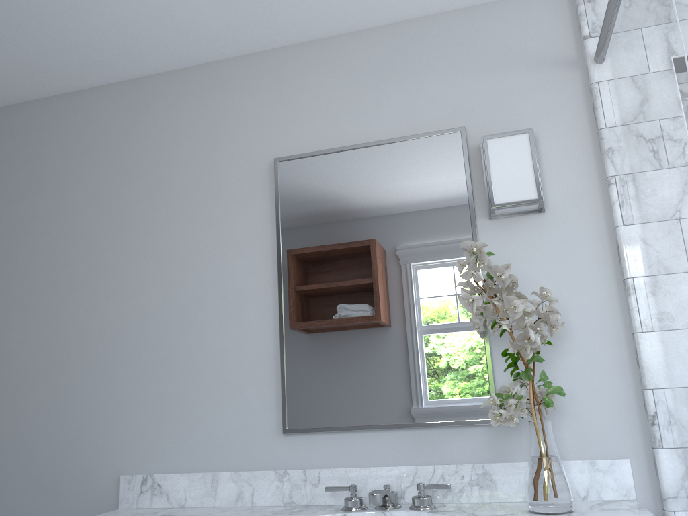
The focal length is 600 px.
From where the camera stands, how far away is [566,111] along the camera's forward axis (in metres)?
1.97

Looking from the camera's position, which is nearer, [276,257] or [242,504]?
[242,504]

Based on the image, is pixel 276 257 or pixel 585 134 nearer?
pixel 585 134

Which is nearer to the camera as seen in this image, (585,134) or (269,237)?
(585,134)

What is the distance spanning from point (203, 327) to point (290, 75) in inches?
39.6

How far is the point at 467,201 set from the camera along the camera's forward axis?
1969mm

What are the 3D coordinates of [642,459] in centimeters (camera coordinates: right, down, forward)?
(85, 57, 170)

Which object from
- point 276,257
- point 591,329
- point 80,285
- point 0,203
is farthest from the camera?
point 0,203

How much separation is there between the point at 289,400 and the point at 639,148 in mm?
3156

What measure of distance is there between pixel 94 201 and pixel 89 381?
712 mm

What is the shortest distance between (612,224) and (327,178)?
3.12 feet

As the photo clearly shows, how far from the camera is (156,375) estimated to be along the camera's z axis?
216cm

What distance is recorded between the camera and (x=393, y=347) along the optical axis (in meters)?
1.93

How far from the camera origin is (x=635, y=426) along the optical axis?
172 centimetres

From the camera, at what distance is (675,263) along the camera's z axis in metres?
3.48

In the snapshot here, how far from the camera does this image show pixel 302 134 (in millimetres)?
2214

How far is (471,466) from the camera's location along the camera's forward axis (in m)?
1.79

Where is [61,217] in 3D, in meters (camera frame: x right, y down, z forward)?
(-1.15, -0.17, 2.42)

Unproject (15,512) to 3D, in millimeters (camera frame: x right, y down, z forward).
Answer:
(-1206, 935, 2184)

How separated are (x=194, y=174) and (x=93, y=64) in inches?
24.1

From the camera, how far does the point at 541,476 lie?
1.57 m

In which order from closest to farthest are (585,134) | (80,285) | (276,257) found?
(585,134)
(276,257)
(80,285)

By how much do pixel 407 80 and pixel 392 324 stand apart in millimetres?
885
